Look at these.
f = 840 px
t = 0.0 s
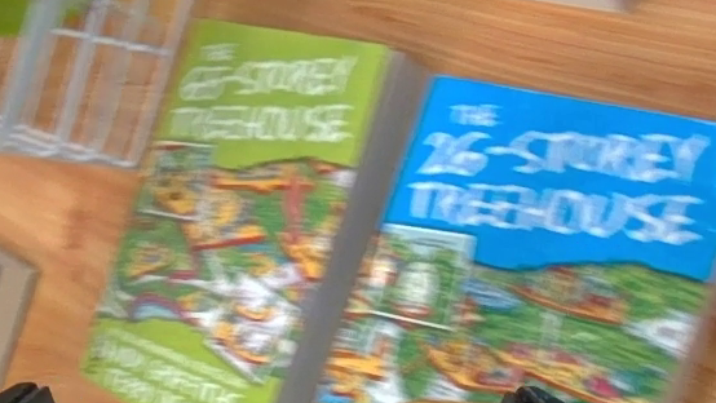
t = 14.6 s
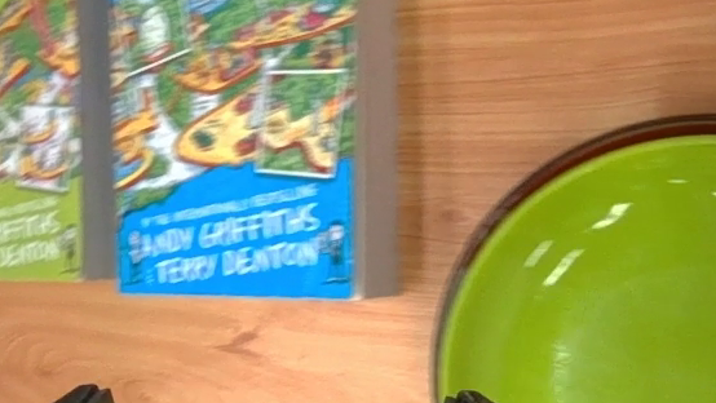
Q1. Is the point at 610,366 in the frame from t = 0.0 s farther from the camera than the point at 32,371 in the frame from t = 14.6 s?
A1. No.

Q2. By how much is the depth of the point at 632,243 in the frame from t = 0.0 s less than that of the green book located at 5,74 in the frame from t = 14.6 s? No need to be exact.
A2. 0.10 m.

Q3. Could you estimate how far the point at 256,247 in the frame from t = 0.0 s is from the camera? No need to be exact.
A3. Approx. 0.38 m.

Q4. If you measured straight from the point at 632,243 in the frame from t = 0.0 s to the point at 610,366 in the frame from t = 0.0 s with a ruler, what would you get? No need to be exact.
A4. Approx. 0.04 m.

